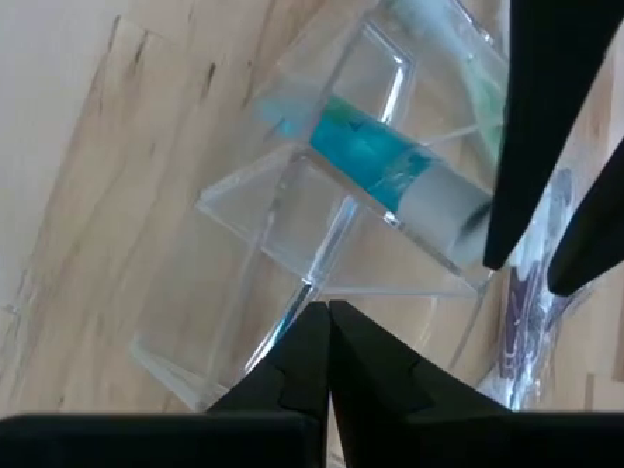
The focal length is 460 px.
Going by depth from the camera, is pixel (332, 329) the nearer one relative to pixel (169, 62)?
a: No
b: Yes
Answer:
b
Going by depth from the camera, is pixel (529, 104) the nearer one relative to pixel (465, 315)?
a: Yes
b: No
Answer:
a
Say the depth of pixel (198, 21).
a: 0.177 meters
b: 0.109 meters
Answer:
a
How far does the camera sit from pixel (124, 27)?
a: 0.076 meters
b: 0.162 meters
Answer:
b
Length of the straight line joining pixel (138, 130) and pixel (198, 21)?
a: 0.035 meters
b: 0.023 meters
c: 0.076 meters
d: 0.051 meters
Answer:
d
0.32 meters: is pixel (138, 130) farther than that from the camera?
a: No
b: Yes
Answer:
a
